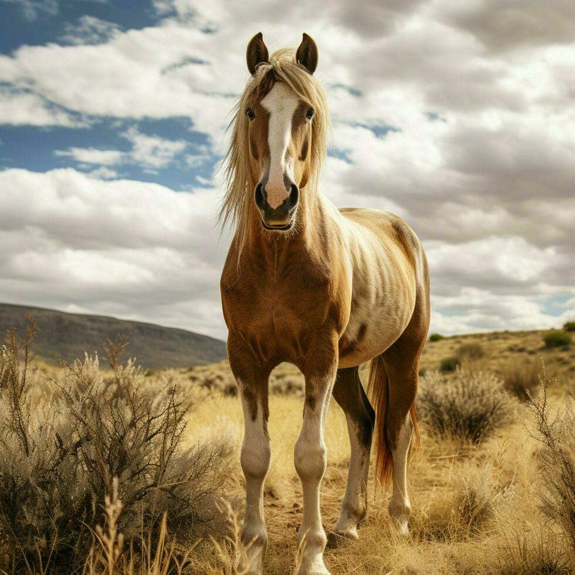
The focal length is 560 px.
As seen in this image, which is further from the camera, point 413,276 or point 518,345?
point 518,345

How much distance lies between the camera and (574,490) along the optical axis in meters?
3.39

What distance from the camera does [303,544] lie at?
137 inches

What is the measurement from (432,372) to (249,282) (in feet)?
26.0

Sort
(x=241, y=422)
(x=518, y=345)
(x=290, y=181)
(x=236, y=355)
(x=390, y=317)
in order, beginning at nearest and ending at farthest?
(x=290, y=181)
(x=236, y=355)
(x=390, y=317)
(x=241, y=422)
(x=518, y=345)

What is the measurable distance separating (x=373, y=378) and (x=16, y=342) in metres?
3.14

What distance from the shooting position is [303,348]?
3461 mm

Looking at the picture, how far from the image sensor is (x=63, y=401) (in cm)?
395

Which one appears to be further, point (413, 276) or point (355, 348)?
point (413, 276)

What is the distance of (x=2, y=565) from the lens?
322 cm

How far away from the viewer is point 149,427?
12.9 feet

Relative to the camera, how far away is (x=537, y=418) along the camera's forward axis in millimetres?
3604

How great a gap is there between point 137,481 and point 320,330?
1469mm

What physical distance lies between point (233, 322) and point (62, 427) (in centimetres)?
132

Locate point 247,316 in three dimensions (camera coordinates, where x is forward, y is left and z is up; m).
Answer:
(3.45, 0.25, -0.18)

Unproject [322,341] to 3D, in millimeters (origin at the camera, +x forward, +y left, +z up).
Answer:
(3400, -211, -328)

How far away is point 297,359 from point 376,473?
2.18 m

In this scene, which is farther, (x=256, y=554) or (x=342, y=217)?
(x=342, y=217)

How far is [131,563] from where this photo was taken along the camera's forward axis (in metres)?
2.77

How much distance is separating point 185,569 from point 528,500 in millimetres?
2859

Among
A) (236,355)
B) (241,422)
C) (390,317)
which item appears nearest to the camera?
(236,355)

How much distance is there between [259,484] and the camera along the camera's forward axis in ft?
11.7

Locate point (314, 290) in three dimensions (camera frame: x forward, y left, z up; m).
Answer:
(3.38, -0.16, -0.02)
